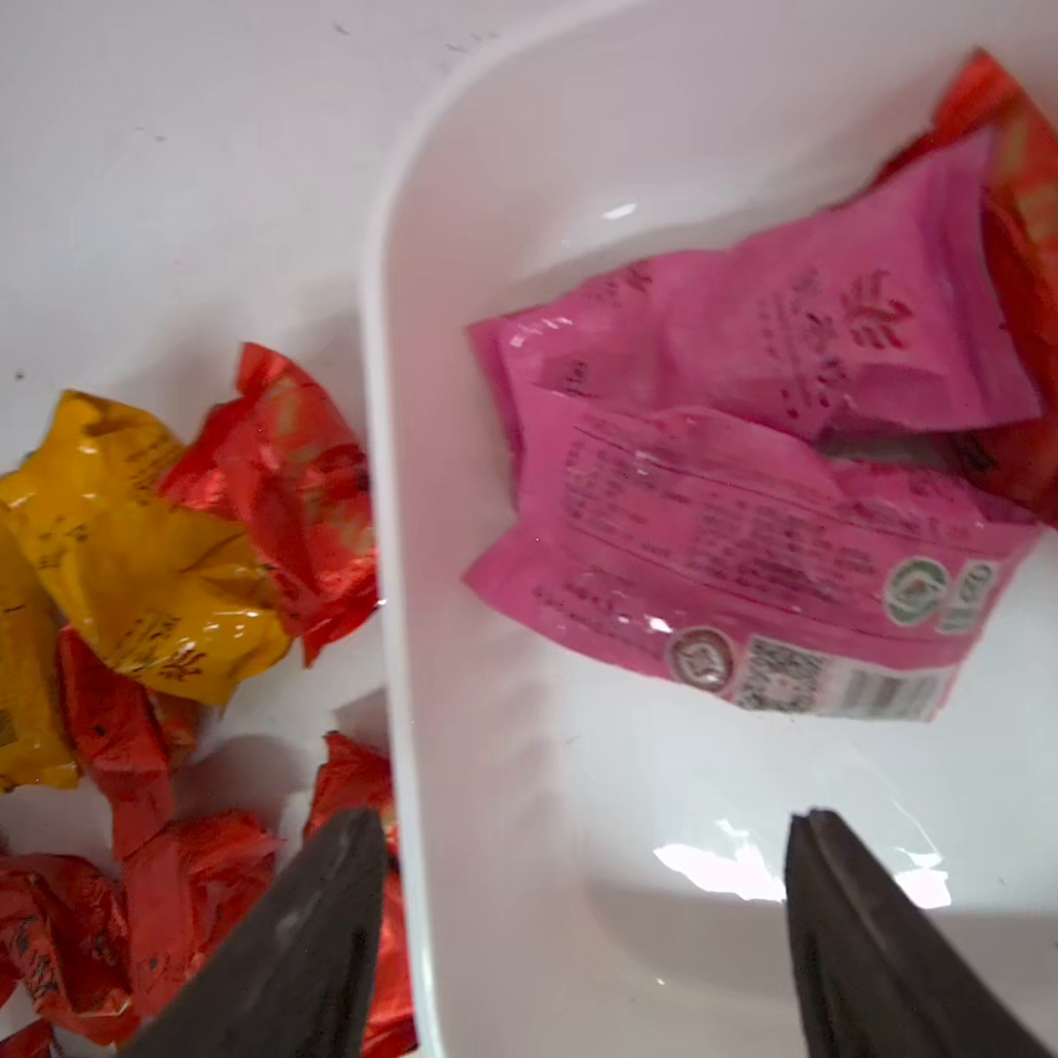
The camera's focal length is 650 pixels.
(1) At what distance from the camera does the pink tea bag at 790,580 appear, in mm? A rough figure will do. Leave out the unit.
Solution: 136
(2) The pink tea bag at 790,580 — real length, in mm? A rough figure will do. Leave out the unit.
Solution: 105
